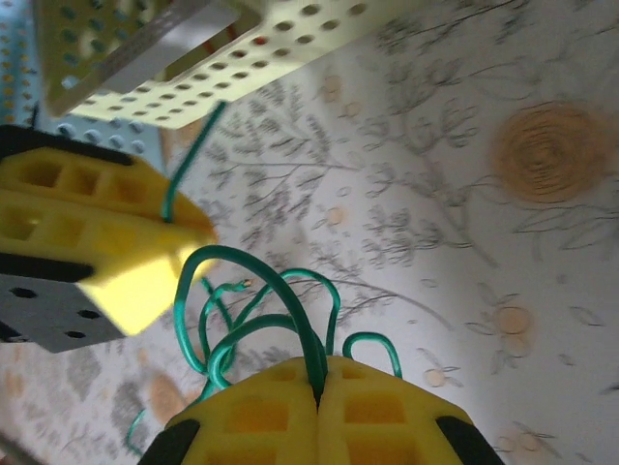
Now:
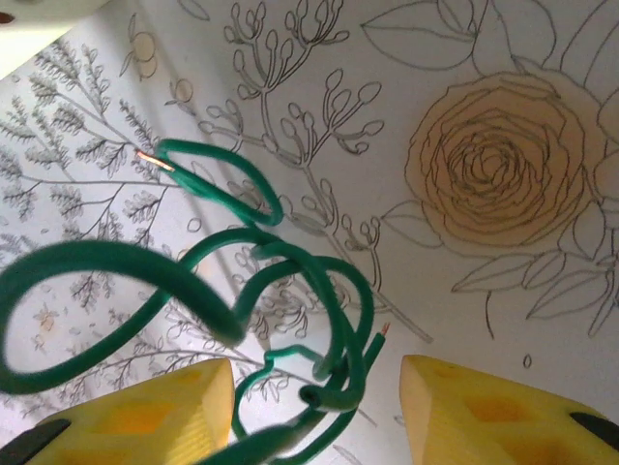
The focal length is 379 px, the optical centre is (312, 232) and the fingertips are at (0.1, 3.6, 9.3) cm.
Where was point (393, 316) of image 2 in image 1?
[472, 250]
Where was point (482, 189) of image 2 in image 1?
[536, 168]
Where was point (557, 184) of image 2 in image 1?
[584, 164]
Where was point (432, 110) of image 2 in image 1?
[508, 122]
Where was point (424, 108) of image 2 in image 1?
[503, 120]
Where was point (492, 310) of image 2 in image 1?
[540, 244]
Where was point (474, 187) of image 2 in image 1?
[532, 167]
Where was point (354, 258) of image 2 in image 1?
[450, 211]
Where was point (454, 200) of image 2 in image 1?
[519, 174]
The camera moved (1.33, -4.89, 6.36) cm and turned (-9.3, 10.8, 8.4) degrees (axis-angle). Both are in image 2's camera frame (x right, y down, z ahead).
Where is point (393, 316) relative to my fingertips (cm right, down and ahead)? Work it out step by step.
Same point in image 1: (472, 250)
Lens distortion: small
Without the rotation = (472, 250) rotated by (9.3, -10.8, -8.4) degrees = (391, 172)
Parallax in y = 172 − 316 = -144 px
Pixels from centre = 172 − 232 = -60 px
Depth = (focal length × move down − pixels from centre × move ahead) ÷ parallax = (379 × (-4.89) − (-60) × 6.36) ÷ (-144) = (-1853.31 − (-381.6)) ÷ (-144) = -1471.71 ÷ (-144) = 10.2 cm
Right of the camera = (x − centre x) × depth ÷ focal length = (393 − 312) × 10.2 ÷ 379 = 2.2 cm
Down from the camera = (y − centre y) × depth ÷ focal length = (316 − 232) × 10.2 ÷ 379 = 2.3 cm
Offset = (right, down, depth) − fingertips = (2.2, 2.3, 10.2) − (0.1, 3.6, 9.3) = (2.1, -1.3, 0.9) cm
If I closed now, would that point be between the fingertips? maybe
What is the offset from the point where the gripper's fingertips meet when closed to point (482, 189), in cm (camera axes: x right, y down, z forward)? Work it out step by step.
Same point in image 1: (536, 168)
Lens distortion: small
Without the rotation = (536, 168) rotated by (9.3, -10.8, -8.4) degrees = (441, 85)
Parallax in y = 85 − 189 = -104 px
Pixels from centre = 85 − 232 = -147 px
Depth = (focal length × move down − pixels from centre × move ahead) ÷ parallax = (379 × (-4.89) − (-147) × 6.36) ÷ (-104) = (-1853.31 − (-934.92)) ÷ (-104) = -918.39 ÷ (-104) = 8.8 cm
Right of the camera = (x − centre x) × depth ÷ focal length = (482 − 312) × 8.8 ÷ 379 = 3.9 cm
Down from the camera = (y − centre y) × depth ÷ focal length = (189 − 232) × 8.8 ÷ 379 = -1.0 cm
Offset = (right, down, depth) − fingertips = (3.9, -1.0, 8.8) − (0.1, 3.6, 9.3) = (3.8, -4.6, -0.5) cm
If I closed now, would that point be between the fingertips? no
